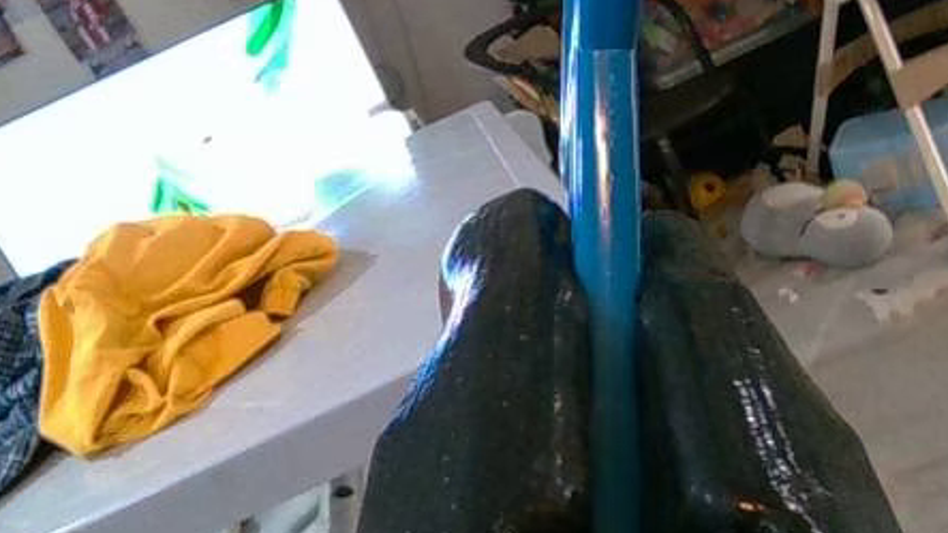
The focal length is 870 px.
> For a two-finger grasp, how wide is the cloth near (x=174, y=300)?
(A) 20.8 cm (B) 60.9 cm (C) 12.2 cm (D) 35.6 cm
A
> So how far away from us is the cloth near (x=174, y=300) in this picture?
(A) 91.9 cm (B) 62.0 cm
B
